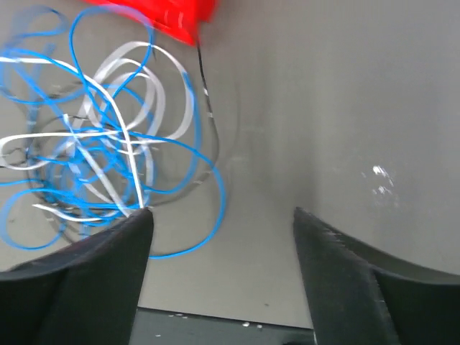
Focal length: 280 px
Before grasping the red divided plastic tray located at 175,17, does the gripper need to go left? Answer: Yes
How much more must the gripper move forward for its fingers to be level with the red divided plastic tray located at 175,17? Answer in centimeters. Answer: It's 11 cm.
